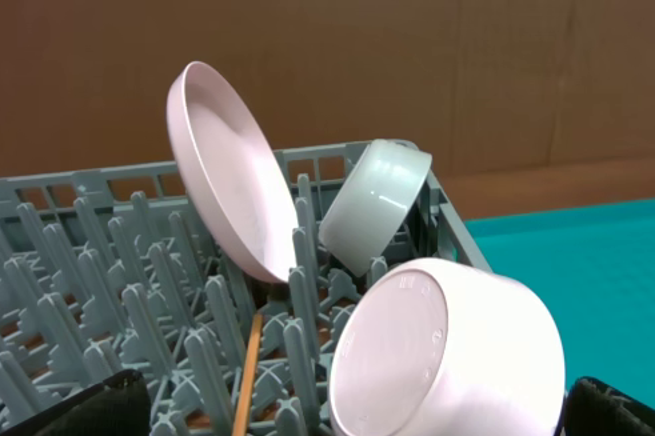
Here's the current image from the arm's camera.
my fingertips and the white bowl at pixel (446,380), less than 4 cm apart?
A. No B. Yes

A

distance gripper fingertips→the dish rack at pixel (22,338)?
A. 38 cm B. 67 cm

A

